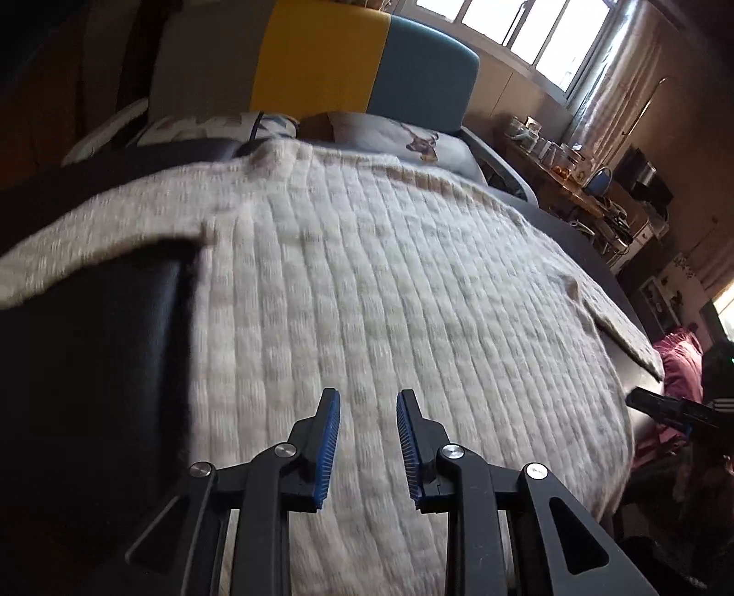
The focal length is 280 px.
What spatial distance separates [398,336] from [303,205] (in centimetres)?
14.7

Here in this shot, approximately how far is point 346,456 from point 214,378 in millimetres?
82

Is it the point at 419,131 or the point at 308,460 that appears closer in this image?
the point at 308,460

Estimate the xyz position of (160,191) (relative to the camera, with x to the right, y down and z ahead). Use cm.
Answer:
(-20.2, -12.7, 20.2)

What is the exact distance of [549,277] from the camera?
1.077ft

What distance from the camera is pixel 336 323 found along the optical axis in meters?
0.18

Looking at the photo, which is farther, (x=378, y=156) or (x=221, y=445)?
(x=378, y=156)

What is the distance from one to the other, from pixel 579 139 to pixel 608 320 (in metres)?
1.29

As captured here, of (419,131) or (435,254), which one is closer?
(435,254)

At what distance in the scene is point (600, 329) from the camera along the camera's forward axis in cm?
34.4

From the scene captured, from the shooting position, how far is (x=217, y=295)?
163 mm

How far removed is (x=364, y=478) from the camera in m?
0.13

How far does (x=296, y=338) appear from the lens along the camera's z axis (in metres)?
0.17

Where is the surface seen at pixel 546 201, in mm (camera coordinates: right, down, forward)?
(789, -525, 983)

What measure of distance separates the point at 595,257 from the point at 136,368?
0.84m

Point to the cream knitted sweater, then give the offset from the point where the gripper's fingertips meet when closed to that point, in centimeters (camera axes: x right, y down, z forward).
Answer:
(390, 298), offset (1.8, -5.1, 7.6)

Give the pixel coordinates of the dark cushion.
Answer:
(92, 367)

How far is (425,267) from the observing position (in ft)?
0.80

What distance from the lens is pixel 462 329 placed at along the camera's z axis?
0.21m
